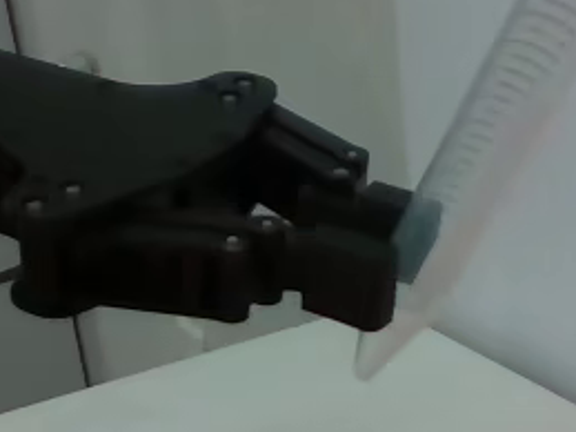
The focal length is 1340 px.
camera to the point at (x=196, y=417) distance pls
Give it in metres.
Relative to the camera, the point at (x=196, y=417) sits at a depth of 0.757 m.
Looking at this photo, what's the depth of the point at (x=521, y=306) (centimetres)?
The camera sees the point at (x=521, y=306) at a depth of 76.2 cm.
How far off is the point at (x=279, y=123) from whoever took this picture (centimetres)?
In this image, the depth of the point at (x=279, y=123) is roughly 27.6 cm.
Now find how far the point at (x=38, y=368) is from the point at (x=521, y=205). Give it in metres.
A string stretched from the point at (x=521, y=205) to the point at (x=38, y=368) would measure 1.708 m.
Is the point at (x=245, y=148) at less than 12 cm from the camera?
no
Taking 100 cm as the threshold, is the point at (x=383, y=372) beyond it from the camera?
no
